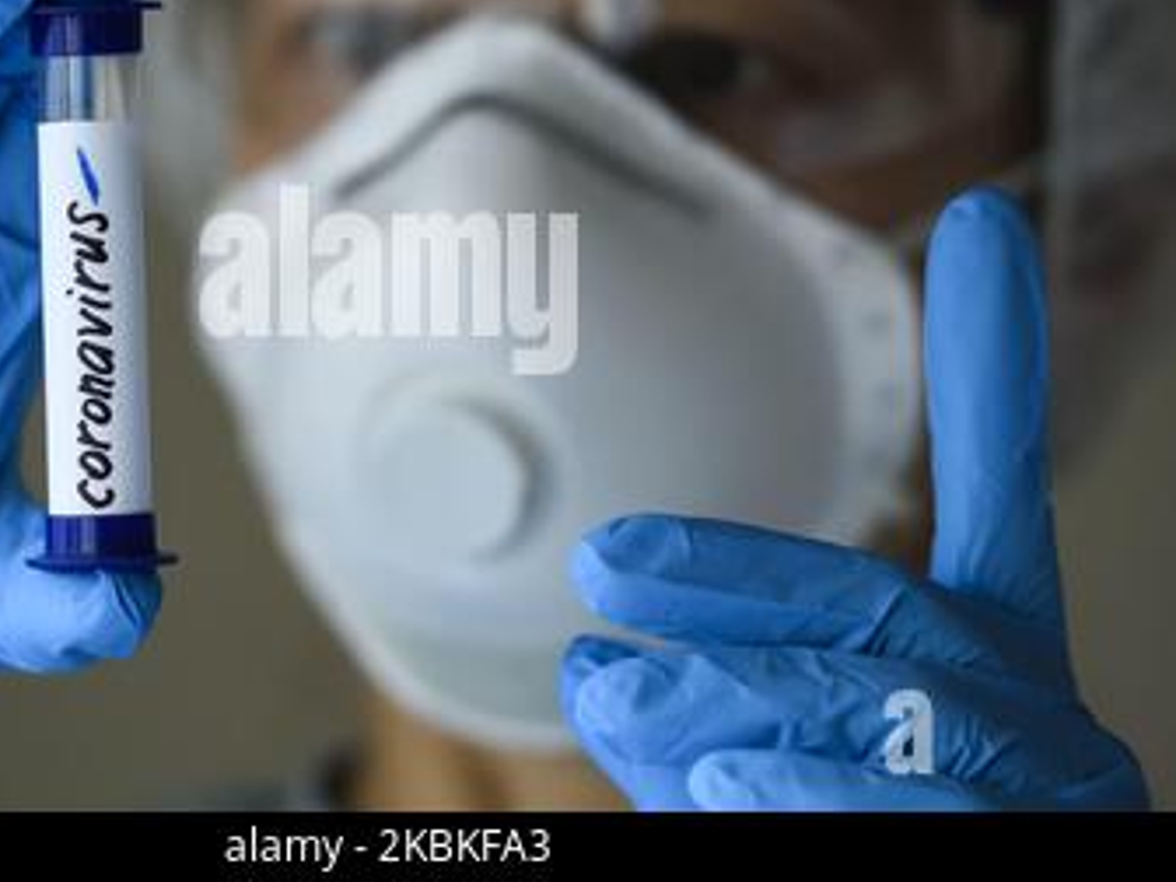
- Could a parallel gripper set to 2.2 inches close around the white respirator mask at pixel (568, 376)? Return a boolean.
- false
- How far is the safety goggle at pixel (673, 8) from where the picture was taken? Use a full sentence.
- The depth at the safety goggle at pixel (673, 8) is 27.6 inches.
- The white respirator mask at pixel (568, 376) from the safety goggle at pixel (673, 8), distance? Use a full sentence.
- The safety goggle at pixel (673, 8) lies at a distance from the white respirator mask at pixel (568, 376) of about 3.2 inches.
- From the image, estimate how long the test tube at pixel (96, 288) really is. Use a full sentence.
- The actual length of the test tube at pixel (96, 288) is close to 3.1 inches.
- So how far away from us is the test tube at pixel (96, 288) in this picture? Use a full sentence.
- The test tube at pixel (96, 288) appears at a camera distance of 20.0 inches.
